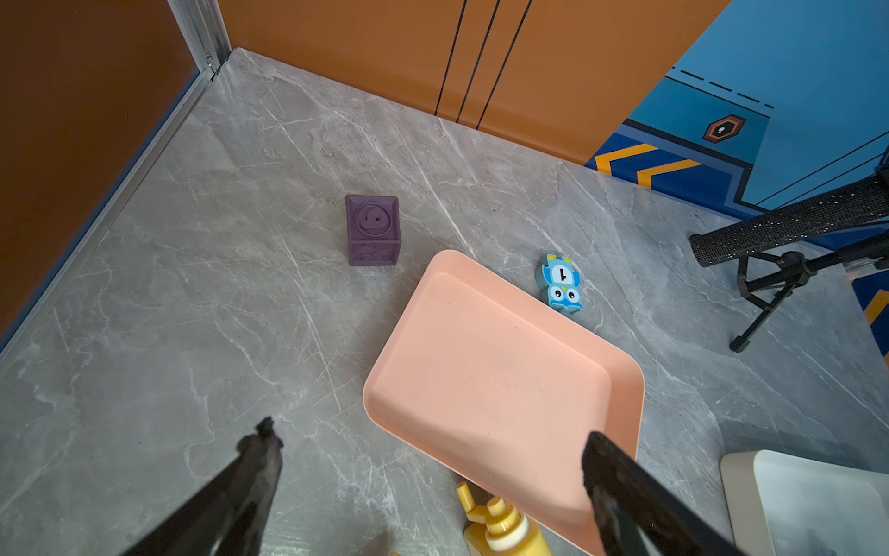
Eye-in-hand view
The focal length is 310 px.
Prompt: If the camera photo were rotated 180 degrees, which side of the small blue cartoon toy at (557,274) would the purple cube at (372,213) appear on: right or left?
A) left
B) right
Response: B)

Prompt: Tracing a straight line with your finger from the purple cube at (372,213) toward the small blue cartoon toy at (557,274), do you move right or left?
A) right
B) left
Response: A)

